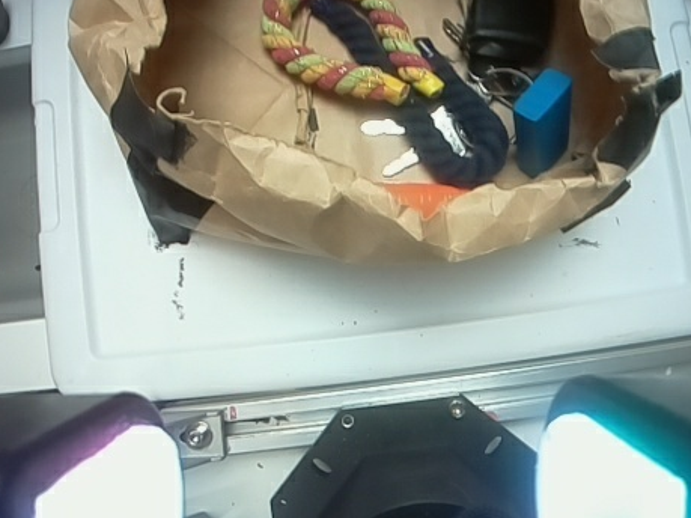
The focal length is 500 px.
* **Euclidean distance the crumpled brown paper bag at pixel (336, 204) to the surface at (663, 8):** 261 millimeters
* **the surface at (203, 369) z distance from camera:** 281 millimeters
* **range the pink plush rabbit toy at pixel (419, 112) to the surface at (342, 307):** Can't see any pink plush rabbit toy
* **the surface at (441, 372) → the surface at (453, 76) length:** 167 millimeters
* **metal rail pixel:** (487, 392)
